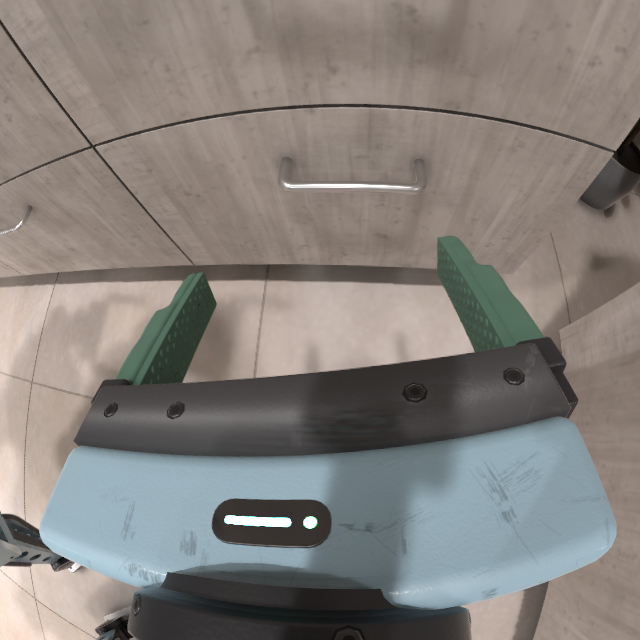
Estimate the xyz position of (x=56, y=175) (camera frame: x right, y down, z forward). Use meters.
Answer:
(-0.305, -0.167, 0.268)

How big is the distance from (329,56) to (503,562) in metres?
0.252

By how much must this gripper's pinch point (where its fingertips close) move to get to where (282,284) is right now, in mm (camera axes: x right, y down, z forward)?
(-68, -42, 443)

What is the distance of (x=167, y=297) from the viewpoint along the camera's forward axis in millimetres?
610

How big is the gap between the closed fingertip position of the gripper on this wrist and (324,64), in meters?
0.154

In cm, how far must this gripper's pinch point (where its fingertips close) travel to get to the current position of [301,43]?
15.9

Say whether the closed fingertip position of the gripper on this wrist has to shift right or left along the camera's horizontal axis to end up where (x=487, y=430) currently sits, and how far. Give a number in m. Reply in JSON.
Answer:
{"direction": "right", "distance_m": 0.029}

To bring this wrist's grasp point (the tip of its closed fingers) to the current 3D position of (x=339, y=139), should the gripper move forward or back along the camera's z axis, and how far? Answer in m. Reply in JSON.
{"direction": "forward", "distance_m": 0.096}

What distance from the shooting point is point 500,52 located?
0.143 metres

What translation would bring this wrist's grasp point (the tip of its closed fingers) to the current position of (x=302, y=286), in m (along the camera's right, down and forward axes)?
(-0.031, -0.037, 0.438)

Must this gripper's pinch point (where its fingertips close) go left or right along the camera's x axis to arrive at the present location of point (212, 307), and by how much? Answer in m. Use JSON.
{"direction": "left", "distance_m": 0.053}

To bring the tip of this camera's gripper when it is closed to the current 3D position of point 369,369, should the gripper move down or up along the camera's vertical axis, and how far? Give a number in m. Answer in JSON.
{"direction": "down", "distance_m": 0.033}

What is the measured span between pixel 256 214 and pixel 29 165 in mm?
292

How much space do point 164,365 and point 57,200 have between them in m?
0.389

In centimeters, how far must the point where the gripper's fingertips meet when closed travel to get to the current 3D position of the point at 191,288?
5.9

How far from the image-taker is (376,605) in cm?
3.1

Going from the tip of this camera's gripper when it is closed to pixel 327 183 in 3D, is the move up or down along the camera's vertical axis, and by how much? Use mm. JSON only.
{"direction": "up", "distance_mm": 90}

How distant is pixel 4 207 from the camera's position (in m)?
0.305

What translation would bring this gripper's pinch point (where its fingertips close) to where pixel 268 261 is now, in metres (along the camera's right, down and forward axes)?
(-0.075, -0.063, 0.320)

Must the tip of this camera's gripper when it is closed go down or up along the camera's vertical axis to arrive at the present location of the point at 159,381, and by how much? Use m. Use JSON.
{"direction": "down", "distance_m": 0.045}
